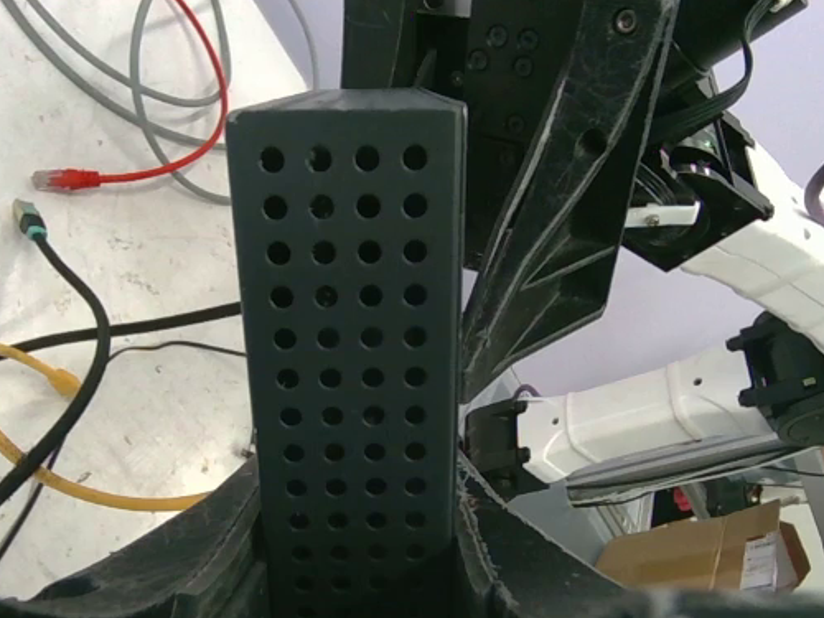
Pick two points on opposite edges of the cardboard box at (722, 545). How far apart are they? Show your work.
Physical span ~ 24.6 cm
Edge pixels: (607, 545), (801, 545)
Apparent span = 801 - 607 = 194 px
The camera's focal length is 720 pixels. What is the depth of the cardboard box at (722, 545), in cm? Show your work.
Depth = focal length * physical span / apparent span = 720 * 24.6 / 194 = 91.3 cm
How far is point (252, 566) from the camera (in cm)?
8.1
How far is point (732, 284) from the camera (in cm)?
38.8
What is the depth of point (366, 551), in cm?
9.0
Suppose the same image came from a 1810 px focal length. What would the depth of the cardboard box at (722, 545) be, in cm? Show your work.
Depth = focal length * physical span / apparent span = 1810 * 24.6 / 194 = 229.5 cm
